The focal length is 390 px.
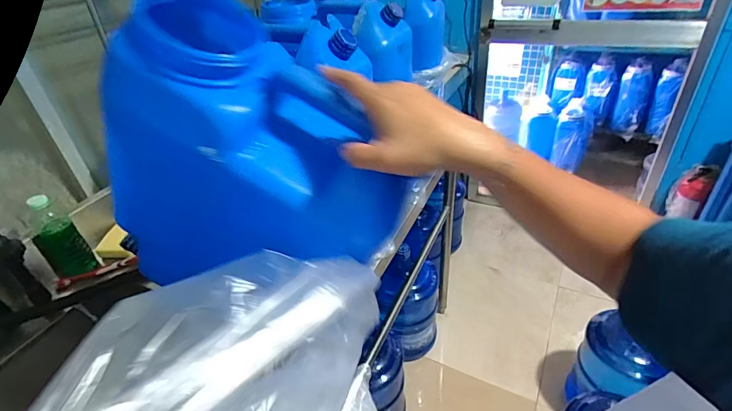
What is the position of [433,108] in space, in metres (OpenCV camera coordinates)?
(0.057, -0.082, 0.330)

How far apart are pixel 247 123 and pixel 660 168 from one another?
2195mm

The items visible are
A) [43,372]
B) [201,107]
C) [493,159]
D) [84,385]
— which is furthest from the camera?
[43,372]

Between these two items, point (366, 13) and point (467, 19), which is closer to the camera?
point (366, 13)

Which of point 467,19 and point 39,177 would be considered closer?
point 39,177

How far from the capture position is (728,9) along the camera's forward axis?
146.0 centimetres

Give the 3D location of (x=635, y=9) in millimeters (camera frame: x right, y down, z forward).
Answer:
(1078, -783, 1571)

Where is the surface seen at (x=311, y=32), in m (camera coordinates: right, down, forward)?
(-0.082, -0.262, 0.596)

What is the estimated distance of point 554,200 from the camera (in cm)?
34.8

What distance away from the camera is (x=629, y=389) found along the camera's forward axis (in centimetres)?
102.9

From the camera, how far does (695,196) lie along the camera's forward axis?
168.2 centimetres

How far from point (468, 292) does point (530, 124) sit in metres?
1.23

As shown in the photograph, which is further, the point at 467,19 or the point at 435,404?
the point at 467,19

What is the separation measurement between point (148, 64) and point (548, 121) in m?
2.54

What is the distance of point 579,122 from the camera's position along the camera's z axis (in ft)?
8.16

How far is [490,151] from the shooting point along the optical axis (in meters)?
0.32

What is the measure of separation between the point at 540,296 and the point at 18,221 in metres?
1.79

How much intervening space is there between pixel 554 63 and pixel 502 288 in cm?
159.8

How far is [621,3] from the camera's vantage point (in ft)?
5.24

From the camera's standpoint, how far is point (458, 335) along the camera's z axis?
167.2 centimetres

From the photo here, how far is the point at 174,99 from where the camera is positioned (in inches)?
13.80

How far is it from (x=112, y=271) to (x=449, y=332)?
51.24 inches

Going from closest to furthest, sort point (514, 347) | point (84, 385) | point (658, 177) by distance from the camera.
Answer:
point (84, 385), point (514, 347), point (658, 177)
